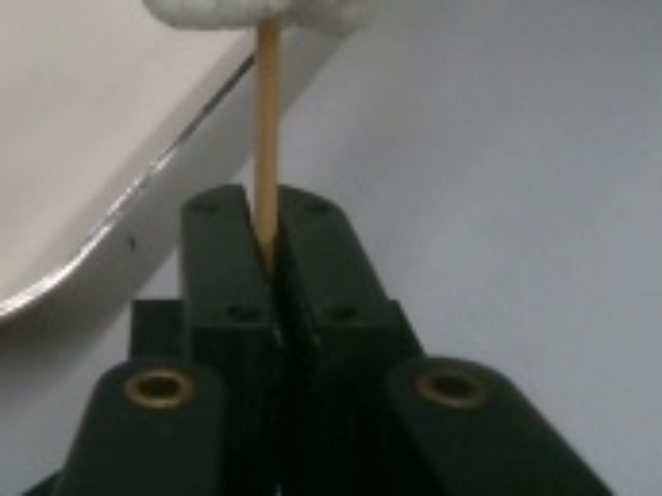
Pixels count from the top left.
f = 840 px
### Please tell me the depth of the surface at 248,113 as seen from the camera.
16.4 cm or so.

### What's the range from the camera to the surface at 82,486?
Maybe 5.8 cm.

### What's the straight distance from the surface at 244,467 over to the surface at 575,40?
Close to 14.3 cm.

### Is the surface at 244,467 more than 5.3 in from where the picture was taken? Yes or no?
No.

